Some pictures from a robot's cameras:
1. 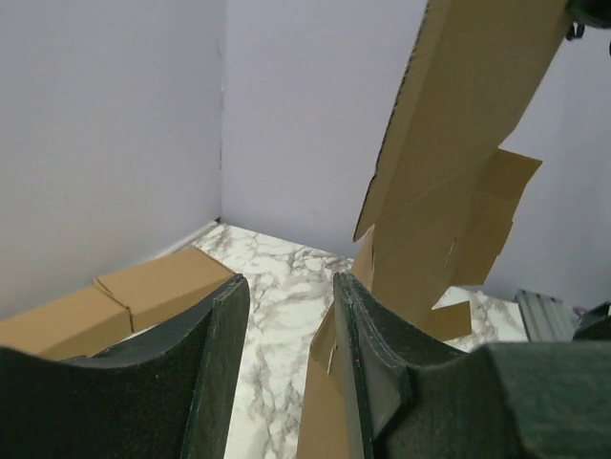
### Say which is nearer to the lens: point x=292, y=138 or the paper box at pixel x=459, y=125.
paper box at pixel x=459, y=125

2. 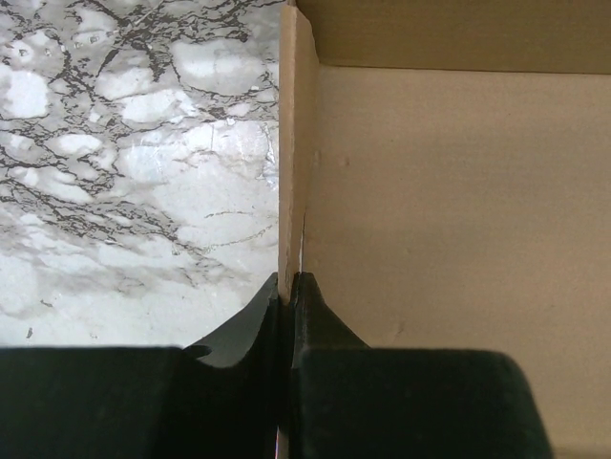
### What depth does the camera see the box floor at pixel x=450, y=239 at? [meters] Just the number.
0.164

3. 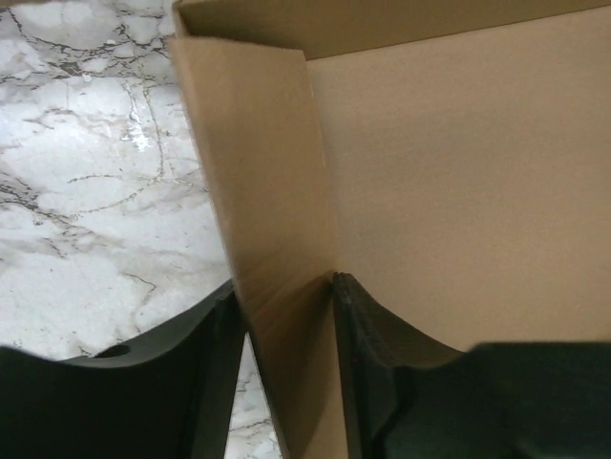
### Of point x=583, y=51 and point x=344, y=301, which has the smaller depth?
point x=344, y=301

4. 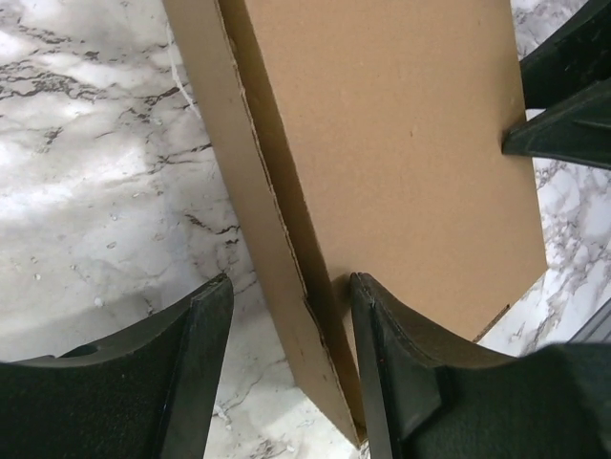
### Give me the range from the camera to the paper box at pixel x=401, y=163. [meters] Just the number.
0.165

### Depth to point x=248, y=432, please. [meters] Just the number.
0.195

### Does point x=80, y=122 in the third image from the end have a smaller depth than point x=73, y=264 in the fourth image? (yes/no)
No

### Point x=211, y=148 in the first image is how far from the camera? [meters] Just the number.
0.892

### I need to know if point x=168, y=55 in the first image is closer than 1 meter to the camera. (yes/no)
Yes

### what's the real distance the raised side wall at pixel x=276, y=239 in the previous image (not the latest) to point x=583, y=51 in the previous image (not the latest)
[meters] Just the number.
0.163

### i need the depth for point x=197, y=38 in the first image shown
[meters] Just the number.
0.751

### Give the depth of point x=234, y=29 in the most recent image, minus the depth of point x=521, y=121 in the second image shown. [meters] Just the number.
-0.028

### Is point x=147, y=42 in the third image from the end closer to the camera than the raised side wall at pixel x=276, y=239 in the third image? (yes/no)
No

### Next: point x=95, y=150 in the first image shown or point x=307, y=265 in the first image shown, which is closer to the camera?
point x=95, y=150 in the first image shown

